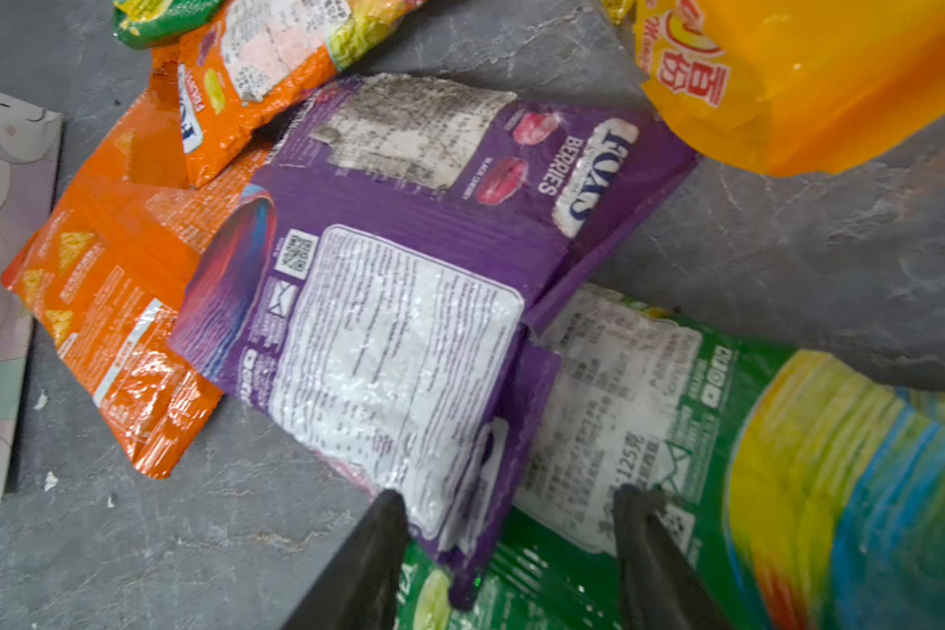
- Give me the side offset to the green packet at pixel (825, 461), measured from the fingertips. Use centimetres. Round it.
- About 7 centimetres to the right, I think.
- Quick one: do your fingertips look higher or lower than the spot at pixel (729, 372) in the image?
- The fingertips are lower in the image.
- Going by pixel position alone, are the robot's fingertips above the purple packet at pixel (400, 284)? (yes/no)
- No.
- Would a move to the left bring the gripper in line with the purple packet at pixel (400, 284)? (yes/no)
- yes
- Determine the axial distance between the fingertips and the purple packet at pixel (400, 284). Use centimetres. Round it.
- 4 centimetres more.
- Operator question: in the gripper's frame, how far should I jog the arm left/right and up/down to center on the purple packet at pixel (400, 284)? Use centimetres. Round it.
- Shift 3 centimetres to the left and 3 centimetres up.
